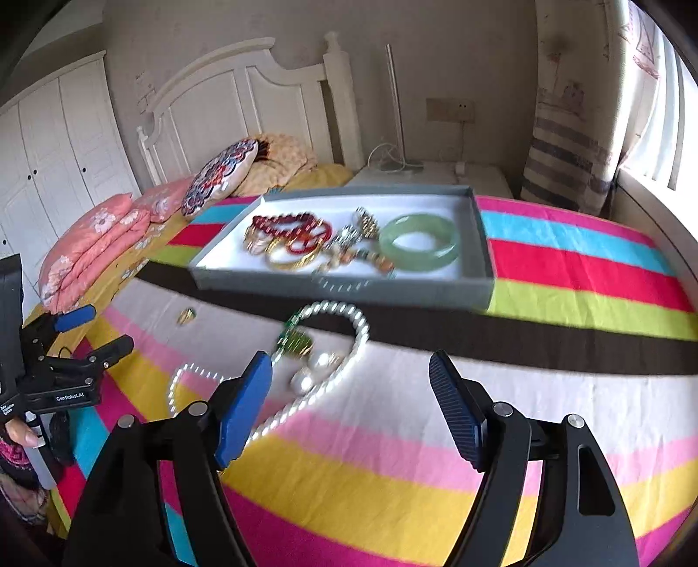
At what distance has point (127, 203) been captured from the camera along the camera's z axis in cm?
90.3

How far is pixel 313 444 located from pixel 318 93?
3.555 feet

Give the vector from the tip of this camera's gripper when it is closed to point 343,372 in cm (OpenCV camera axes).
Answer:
(-0.6, 1.9, 4.3)

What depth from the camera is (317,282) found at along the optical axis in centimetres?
21.1

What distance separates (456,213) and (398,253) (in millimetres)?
119

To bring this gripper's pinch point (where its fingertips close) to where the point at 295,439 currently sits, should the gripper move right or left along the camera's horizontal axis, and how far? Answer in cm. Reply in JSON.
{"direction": "left", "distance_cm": 3.5}

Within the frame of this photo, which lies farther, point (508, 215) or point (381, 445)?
point (508, 215)

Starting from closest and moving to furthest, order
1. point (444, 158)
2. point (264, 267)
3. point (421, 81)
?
point (264, 267) → point (421, 81) → point (444, 158)

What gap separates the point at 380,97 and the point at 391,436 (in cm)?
103.8

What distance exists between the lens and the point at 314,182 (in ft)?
2.88

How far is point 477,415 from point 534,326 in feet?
0.47

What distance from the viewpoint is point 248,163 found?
80.2cm

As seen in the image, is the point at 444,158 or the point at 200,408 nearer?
the point at 200,408

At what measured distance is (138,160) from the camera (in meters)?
1.44

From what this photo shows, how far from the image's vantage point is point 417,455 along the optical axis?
0.408ft

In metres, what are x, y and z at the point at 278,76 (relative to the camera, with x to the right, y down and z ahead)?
(-0.294, -0.852, 0.802)

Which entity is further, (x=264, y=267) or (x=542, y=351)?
(x=264, y=267)

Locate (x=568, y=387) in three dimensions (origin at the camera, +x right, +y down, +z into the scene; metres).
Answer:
(0.144, 0.066, 0.126)

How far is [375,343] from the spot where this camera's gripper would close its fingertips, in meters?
0.06

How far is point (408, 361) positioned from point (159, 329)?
25.2 cm

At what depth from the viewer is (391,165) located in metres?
0.87

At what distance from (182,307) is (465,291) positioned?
0.28m

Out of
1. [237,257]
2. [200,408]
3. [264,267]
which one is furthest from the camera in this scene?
[237,257]

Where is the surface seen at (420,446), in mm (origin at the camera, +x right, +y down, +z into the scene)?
(38, 88, 128)

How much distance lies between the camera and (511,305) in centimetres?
18.8

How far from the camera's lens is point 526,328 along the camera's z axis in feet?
0.56

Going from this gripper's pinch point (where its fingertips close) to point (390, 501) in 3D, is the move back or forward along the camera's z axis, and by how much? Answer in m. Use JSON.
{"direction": "back", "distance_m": 0.022}
